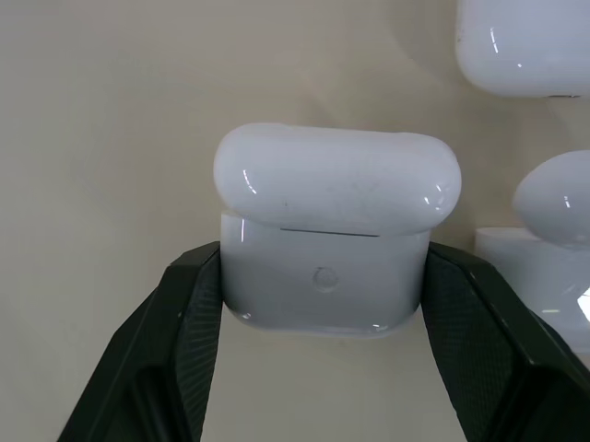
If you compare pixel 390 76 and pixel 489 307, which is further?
pixel 390 76

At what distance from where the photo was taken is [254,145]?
7.4 centimetres

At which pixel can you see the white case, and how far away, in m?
(332,231), 0.079 m

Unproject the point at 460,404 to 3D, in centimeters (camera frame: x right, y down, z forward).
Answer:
(3.3, 3.6, 7.1)

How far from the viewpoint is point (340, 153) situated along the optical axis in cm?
7.3

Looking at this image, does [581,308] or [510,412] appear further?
[581,308]

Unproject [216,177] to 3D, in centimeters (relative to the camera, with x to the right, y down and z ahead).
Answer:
(-1.6, -1.0, 7.7)

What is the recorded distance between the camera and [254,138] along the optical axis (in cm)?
7.4

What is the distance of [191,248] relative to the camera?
9.5cm

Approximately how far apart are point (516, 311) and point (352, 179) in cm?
3.8

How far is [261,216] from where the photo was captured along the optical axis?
77 millimetres

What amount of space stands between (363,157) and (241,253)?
0.04 meters

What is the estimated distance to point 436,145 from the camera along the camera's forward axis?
0.07 meters

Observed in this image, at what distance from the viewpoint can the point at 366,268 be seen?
0.08 metres

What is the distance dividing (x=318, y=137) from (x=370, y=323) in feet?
0.15

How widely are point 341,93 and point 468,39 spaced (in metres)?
0.03

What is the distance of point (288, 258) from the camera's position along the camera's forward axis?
8.3cm
